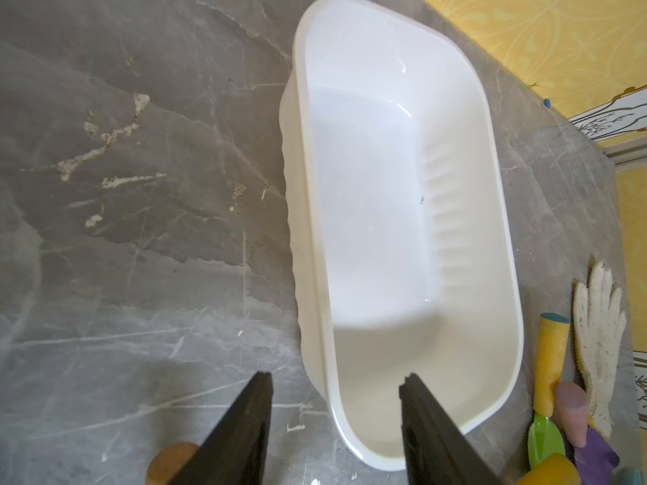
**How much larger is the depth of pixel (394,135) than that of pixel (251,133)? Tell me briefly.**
The difference in camera distance, pixel (394,135) minus pixel (251,133), is 5.4 cm.

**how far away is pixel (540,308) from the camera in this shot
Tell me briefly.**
From the lens, pixel (540,308) is about 33.5 cm away.

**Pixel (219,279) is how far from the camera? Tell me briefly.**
Looking through the camera, pixel (219,279) is about 16.8 cm away.

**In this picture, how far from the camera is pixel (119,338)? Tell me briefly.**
In camera coordinates, pixel (119,338) has a depth of 14.3 cm.

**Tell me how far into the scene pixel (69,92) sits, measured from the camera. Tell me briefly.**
Relative to the camera, pixel (69,92) sits at a depth of 14.3 cm.

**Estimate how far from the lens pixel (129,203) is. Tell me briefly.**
Along the camera's viewing axis, pixel (129,203) is 15.1 cm out.

